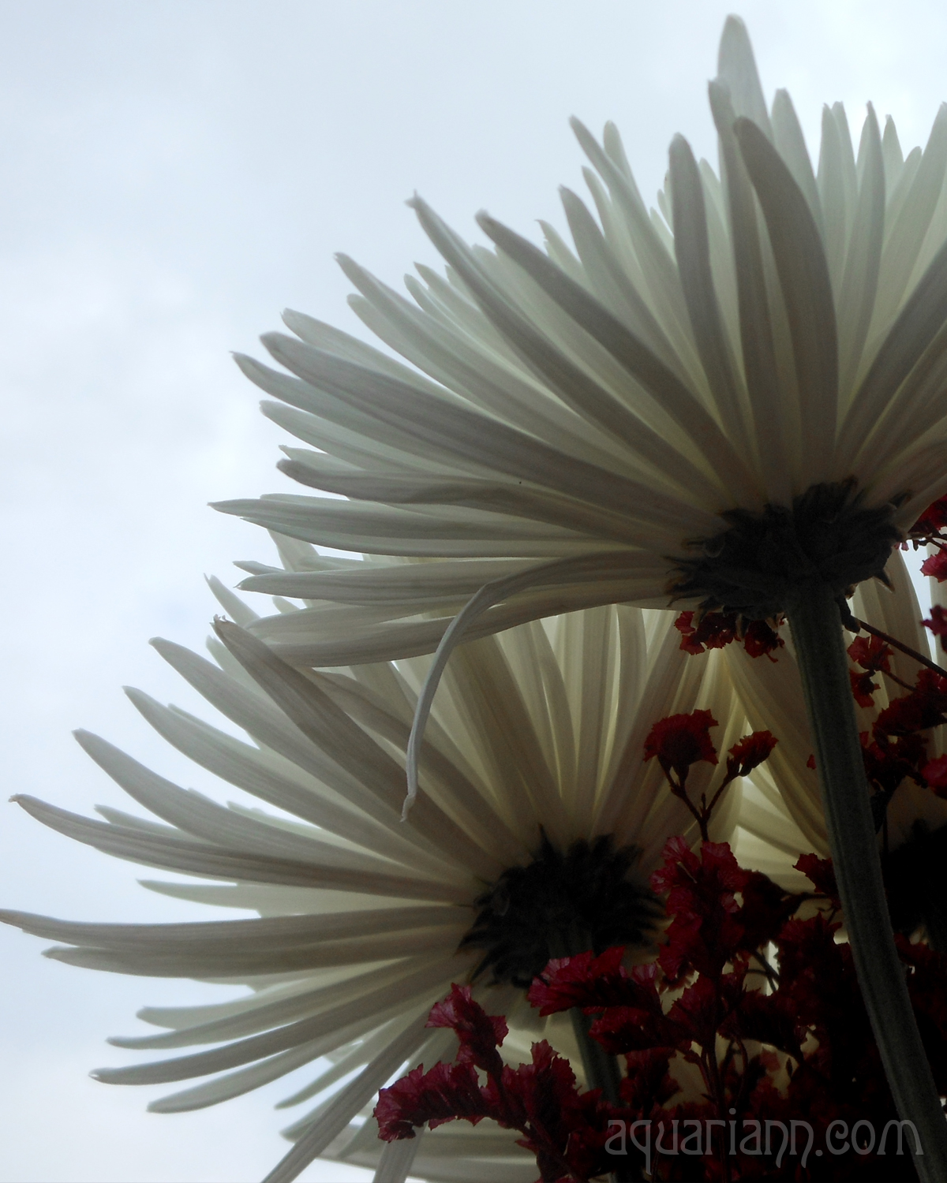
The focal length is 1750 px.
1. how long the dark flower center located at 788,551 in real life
Roughly 0.022 m.
